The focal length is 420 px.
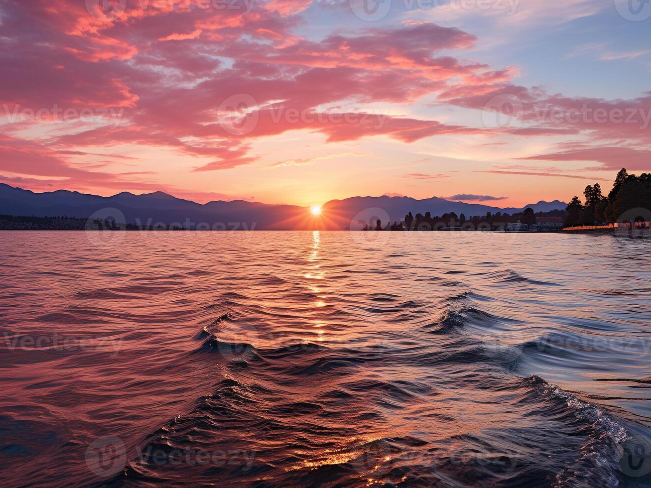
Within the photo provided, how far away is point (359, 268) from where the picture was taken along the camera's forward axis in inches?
1699

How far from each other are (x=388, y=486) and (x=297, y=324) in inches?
432

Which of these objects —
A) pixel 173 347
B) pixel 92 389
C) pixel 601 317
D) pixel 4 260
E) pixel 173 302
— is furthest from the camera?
pixel 4 260

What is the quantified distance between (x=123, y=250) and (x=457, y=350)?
77922 millimetres

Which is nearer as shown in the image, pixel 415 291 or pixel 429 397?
pixel 429 397

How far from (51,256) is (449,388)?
2545 inches

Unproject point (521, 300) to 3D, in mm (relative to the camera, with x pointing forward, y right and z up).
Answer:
(21908, 10282, -2983)

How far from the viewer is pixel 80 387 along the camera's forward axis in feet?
32.3

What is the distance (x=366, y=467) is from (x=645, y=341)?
11835mm

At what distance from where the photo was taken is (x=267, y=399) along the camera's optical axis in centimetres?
889

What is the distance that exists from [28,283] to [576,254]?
2547 inches

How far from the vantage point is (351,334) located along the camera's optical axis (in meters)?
14.6

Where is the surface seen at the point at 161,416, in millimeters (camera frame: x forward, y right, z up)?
(8162, -3141, -3314)

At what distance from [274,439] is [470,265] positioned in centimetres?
4283

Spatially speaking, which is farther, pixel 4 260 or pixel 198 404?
pixel 4 260

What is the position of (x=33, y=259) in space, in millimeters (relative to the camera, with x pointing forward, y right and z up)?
(53511, -36487, -2009)

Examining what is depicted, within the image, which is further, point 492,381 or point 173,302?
point 173,302

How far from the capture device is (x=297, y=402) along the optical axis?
8729 mm

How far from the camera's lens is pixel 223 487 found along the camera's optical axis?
5670 millimetres

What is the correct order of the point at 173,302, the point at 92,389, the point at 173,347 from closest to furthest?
the point at 92,389 → the point at 173,347 → the point at 173,302

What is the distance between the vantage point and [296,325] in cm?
1623

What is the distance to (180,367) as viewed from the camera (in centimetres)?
1115

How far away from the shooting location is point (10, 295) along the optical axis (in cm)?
2450
